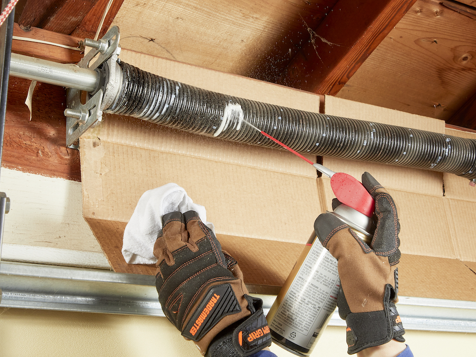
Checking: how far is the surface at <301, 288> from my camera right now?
About 791 mm
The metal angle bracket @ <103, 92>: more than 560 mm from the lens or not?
Yes
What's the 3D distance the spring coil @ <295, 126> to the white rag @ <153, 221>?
About 319 mm
